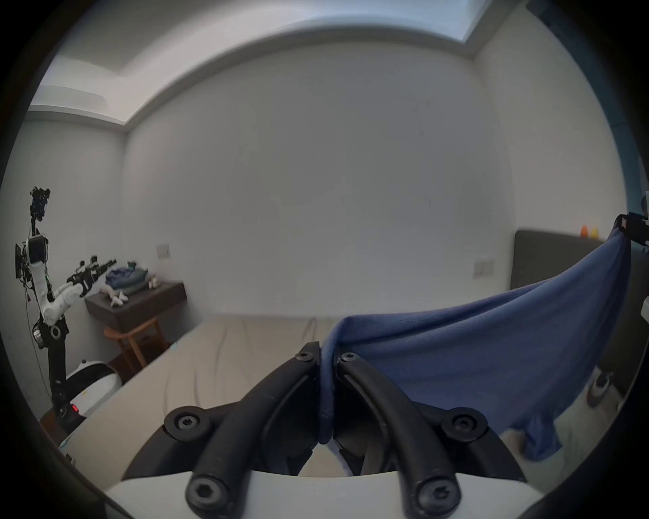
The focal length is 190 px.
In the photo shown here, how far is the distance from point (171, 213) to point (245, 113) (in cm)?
83.8

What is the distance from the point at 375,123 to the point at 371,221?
0.532m

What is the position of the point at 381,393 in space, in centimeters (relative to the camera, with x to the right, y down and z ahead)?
(2.2, 5.2, 6.1)

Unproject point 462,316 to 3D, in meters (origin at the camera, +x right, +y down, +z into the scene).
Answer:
(0.140, 0.057, 0.159)

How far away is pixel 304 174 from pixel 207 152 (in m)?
0.685

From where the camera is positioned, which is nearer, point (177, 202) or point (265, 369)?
point (265, 369)

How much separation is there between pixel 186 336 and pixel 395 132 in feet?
5.231

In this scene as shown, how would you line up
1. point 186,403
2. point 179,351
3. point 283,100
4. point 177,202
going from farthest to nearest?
point 177,202
point 283,100
point 179,351
point 186,403

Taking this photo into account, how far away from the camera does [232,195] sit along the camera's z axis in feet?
3.229

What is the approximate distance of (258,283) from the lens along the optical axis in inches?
42.28

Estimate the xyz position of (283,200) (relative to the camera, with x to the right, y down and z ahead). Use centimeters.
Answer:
(-21.4, -31.2, 95.7)

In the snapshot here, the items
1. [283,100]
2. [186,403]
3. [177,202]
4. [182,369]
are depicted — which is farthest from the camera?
[177,202]

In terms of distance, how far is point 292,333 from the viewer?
91.6cm

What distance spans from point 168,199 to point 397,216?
4.943 ft

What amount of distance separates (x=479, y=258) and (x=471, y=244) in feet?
0.358

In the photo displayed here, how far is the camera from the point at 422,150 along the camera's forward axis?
0.815 m

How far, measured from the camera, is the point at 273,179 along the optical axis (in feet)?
3.087

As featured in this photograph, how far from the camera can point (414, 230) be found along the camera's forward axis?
0.907 metres

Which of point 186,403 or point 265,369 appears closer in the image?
point 186,403

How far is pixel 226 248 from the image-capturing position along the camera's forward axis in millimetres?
1054

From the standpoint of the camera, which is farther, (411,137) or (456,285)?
(456,285)

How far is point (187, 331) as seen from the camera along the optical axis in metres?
1.273

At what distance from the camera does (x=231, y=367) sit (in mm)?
661
